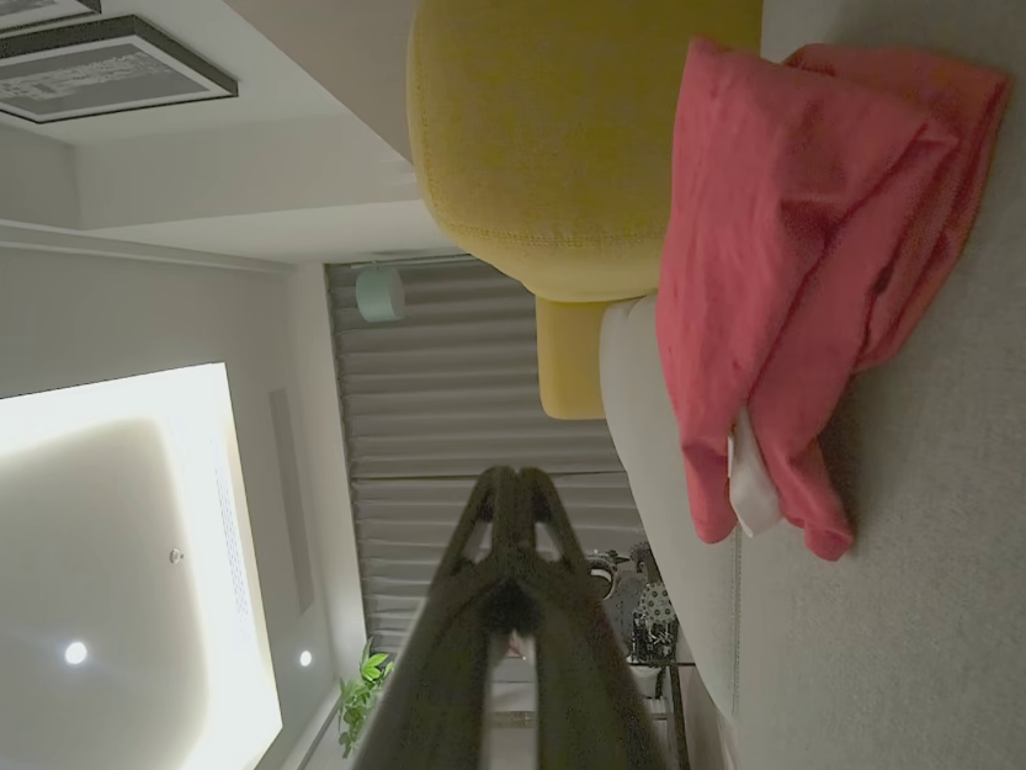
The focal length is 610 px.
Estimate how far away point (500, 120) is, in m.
0.568
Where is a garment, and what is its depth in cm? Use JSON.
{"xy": [804, 274], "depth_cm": 21.1}
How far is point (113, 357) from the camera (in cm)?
247.4
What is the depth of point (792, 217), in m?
0.202
